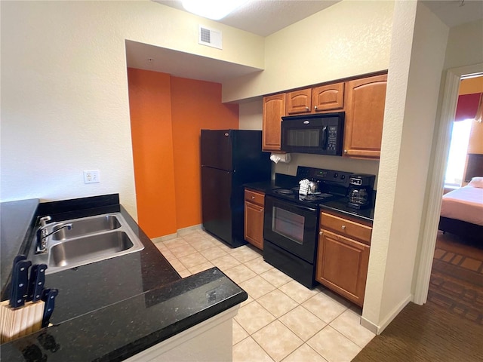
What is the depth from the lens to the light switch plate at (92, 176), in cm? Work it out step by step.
Opposite edges: (83, 177), (99, 177)
Physical size parallel to the image plane ≈ 13.4 cm
Apparent size = 99 - 83 = 16 px
Focal length ≈ 240 px
Depth = focal length × physical size / apparent size = 240 × 13.4 / 16 = 201.0 cm
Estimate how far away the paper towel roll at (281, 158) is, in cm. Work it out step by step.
Opposite edges: (269, 157), (290, 158)
Physical size parallel to the image plane ≈ 27.6 cm
Apparent size = √((290 - 269)² + (158 - 157)²) = 21 px
Depth = focal length × physical size / apparent size = 240 × 27.6 / 21 = 315.4 cm
